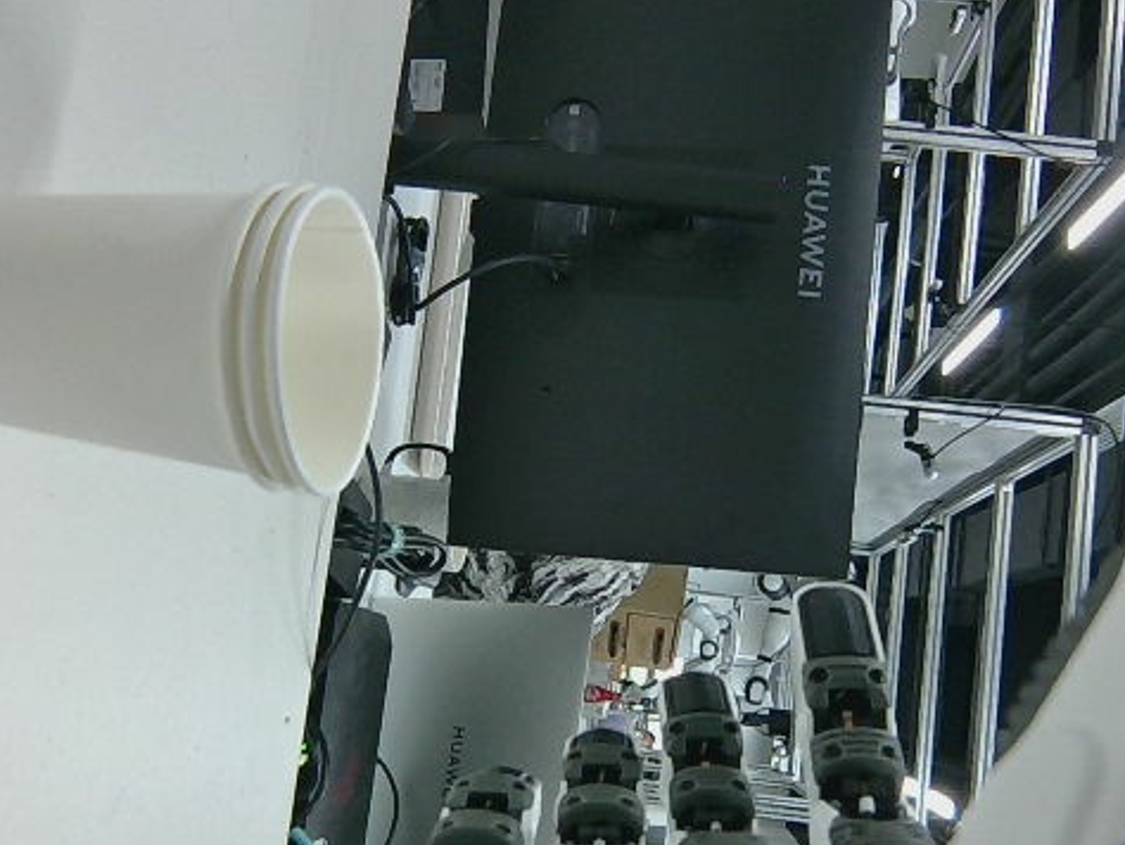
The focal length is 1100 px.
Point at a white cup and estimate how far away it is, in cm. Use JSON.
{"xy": [195, 328], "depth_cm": 23.8}
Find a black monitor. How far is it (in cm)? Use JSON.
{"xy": [660, 397], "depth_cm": 84.8}
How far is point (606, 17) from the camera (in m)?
0.891
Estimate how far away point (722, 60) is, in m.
0.875
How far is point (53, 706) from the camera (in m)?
0.380
